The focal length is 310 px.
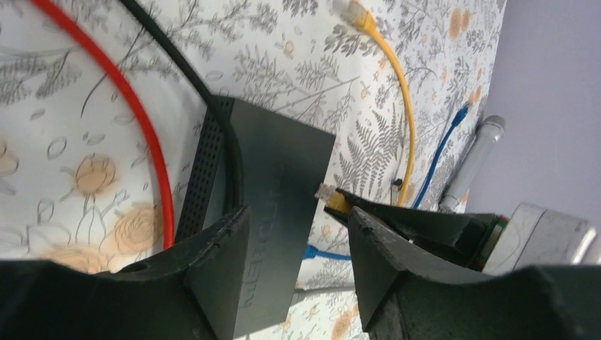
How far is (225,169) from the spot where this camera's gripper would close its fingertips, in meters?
0.051

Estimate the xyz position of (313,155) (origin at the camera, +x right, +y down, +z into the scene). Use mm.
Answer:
(8, -13, 224)

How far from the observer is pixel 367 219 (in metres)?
0.121

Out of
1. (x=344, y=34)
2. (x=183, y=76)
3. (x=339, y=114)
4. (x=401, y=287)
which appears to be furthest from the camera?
(x=339, y=114)

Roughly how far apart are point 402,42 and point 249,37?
20.3cm

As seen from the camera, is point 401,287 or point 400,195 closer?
point 401,287

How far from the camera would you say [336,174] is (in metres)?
0.297

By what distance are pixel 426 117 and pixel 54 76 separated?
1.332 ft

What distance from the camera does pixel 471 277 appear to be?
0.206 feet

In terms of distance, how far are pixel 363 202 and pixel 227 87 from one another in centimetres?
12.9

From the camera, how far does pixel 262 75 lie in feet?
0.671

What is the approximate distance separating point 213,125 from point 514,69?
654 mm

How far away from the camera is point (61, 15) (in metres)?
0.122

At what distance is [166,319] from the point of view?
0.060 m

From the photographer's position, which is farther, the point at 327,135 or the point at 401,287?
the point at 327,135

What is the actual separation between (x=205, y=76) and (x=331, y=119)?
12.5 centimetres

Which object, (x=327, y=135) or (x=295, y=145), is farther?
(x=327, y=135)

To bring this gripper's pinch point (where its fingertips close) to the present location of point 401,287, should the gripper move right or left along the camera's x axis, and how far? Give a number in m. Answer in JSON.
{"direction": "right", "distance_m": 0.026}

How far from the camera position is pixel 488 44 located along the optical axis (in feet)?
1.800

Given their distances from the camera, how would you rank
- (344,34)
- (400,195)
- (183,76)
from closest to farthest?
1. (183,76)
2. (344,34)
3. (400,195)

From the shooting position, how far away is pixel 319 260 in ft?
1.028

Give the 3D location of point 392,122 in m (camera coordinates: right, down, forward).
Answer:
(0.106, -0.059, 0.354)

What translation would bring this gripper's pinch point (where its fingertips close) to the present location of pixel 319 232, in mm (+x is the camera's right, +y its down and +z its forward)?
(20, 40, 152)

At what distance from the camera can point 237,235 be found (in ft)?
0.394

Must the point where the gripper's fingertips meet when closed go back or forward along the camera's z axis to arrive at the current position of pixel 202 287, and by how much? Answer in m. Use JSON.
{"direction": "back", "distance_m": 0.070}

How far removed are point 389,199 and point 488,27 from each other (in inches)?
14.85

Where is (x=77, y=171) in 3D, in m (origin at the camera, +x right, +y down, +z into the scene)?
(-0.105, -0.001, 0.141)
